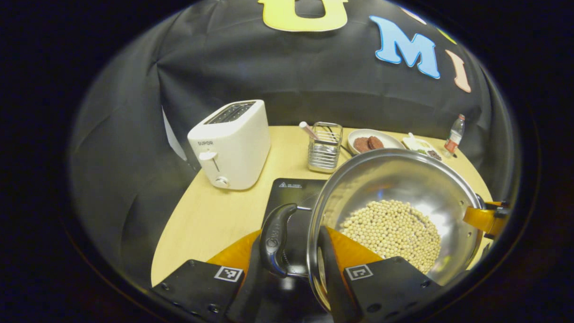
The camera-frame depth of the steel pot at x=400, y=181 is 19 cm.
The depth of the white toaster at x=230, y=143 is 26 cm.
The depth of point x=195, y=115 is 56 cm.
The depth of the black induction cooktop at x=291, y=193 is 27 cm.
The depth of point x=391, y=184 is 19 cm.
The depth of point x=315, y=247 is 10 cm.
